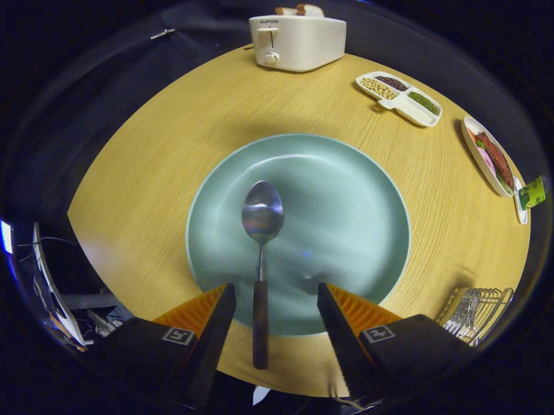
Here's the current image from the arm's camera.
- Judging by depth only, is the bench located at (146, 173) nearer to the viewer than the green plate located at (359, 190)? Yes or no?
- No
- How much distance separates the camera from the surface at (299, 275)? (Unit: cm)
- The surface at (299, 275) sits about 15.5 centimeters away.
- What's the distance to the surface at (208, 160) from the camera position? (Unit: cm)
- It's roughly 20.4 centimeters from the lens.
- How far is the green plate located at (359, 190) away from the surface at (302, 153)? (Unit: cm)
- My estimate is 7.3 centimeters.
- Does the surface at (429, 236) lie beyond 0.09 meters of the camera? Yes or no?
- Yes
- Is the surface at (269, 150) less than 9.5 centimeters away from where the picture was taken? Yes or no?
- No
